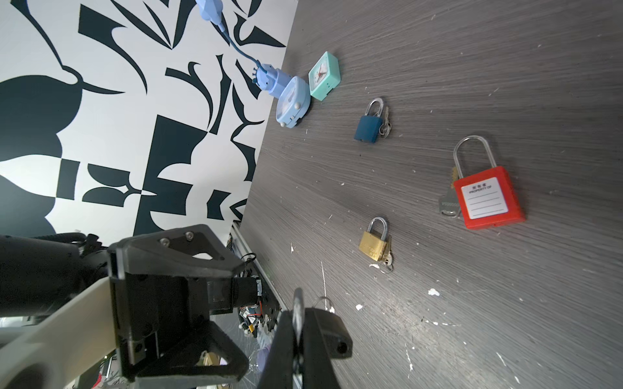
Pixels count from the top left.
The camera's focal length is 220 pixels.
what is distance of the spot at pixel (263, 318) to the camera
Somewhere near 0.487 m.
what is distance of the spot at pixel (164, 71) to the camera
Somewhere near 0.589 m.
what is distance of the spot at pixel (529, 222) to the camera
Somewhere near 0.184 m.
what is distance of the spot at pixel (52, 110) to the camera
Somewhere near 0.504 m.
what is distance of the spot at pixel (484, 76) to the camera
Somewhere near 0.228 m.
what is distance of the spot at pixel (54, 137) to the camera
Somewhere near 0.518 m.
